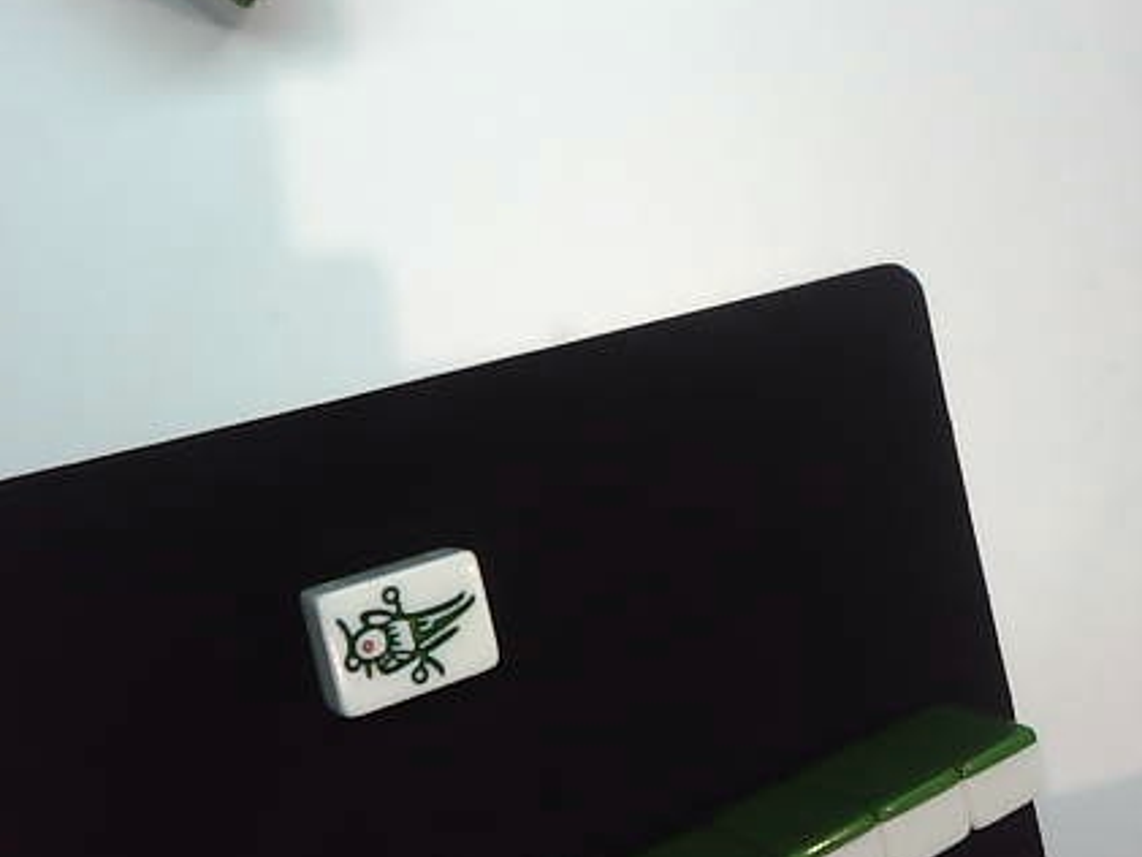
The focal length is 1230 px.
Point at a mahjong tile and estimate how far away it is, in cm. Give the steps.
Position in the image: (400, 630)
Endpoints: (316, 658), (487, 607)
Apparent size = √((487 - 316)² + (658 - 607)²) = 178 px
Actual size ≈ 4.6 cm
Distance = focal length × actual size / apparent size = 1230 × 4.6 / 178 = 31.8 cm
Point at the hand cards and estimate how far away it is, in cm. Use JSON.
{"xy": [801, 852], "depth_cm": 34.7}
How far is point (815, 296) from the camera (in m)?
0.409
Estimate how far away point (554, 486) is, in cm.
36.2
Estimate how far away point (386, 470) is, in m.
0.338
